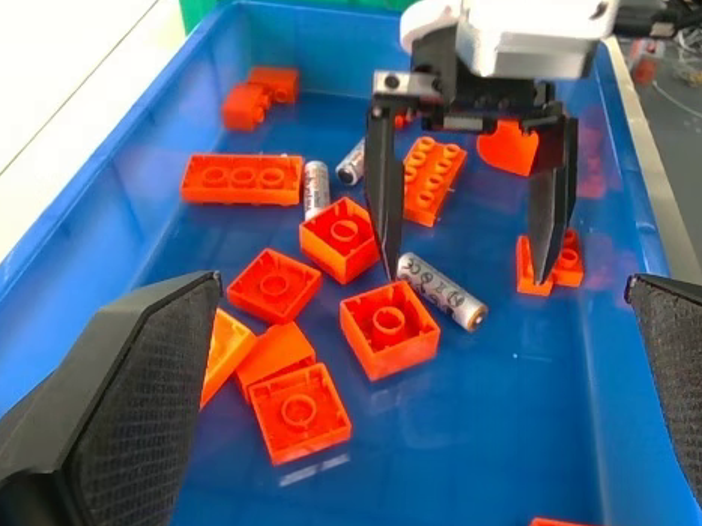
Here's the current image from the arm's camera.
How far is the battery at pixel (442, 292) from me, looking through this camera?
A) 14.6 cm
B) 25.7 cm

B

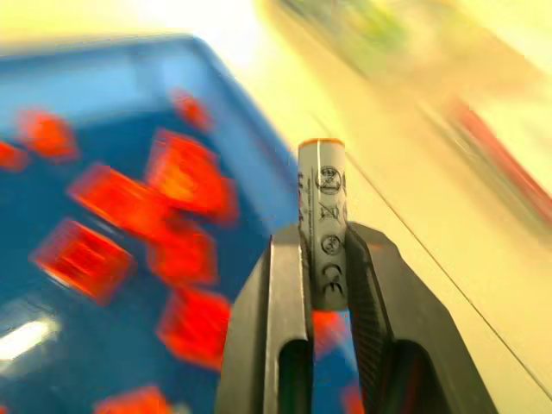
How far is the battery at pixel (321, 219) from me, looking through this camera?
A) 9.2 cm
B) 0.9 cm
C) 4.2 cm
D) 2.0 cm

A

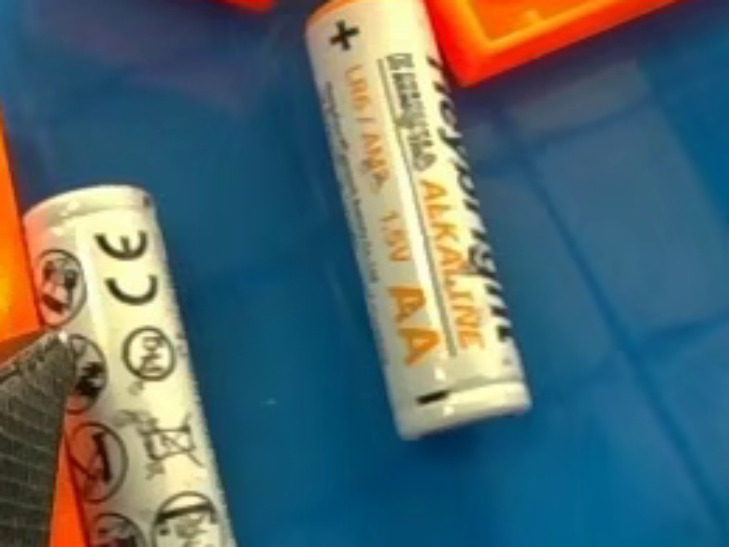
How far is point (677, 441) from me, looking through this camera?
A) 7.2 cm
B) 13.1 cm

B

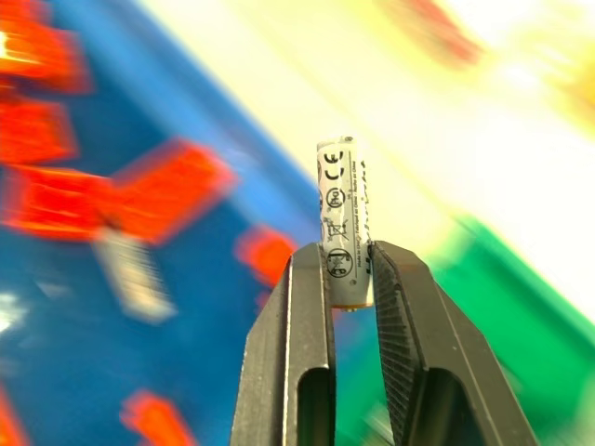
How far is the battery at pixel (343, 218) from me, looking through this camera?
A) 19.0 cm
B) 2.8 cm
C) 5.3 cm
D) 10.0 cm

D

